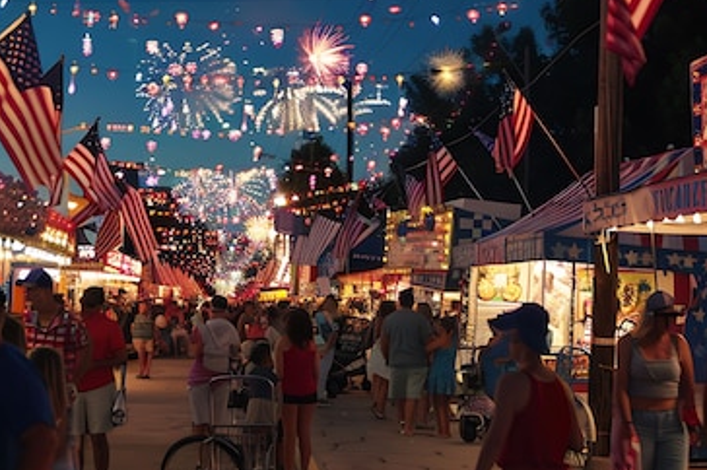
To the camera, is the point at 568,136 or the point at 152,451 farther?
the point at 568,136

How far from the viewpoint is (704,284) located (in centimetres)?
1624

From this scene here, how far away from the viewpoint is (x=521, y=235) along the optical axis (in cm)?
1869

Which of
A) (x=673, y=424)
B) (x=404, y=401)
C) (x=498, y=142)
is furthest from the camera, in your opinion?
(x=498, y=142)

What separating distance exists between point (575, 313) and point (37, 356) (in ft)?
46.4

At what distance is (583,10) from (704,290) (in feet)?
92.2

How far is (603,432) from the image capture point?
14673mm

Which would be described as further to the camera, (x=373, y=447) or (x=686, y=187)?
(x=373, y=447)

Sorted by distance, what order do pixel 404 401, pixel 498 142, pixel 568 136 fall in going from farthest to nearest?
1. pixel 568 136
2. pixel 498 142
3. pixel 404 401

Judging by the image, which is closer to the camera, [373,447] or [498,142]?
[373,447]

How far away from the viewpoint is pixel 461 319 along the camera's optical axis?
2391 cm

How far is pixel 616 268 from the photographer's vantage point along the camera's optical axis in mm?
14570

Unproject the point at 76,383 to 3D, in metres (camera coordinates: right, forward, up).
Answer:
(-2.29, 10.50, -1.23)

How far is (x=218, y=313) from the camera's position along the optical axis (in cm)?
1421

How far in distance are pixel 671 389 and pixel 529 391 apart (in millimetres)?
3300

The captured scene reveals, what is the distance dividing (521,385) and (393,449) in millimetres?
10485

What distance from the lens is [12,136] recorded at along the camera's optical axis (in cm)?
1668

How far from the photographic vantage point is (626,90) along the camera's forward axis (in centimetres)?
4065

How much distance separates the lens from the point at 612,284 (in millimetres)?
14552

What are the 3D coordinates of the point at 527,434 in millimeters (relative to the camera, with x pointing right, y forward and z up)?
(804, 6029, -922)

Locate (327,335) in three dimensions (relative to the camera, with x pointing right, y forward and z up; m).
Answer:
(-0.51, 24.65, -1.92)

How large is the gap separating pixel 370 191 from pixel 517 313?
6462 cm

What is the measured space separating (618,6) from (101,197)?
56.1 ft
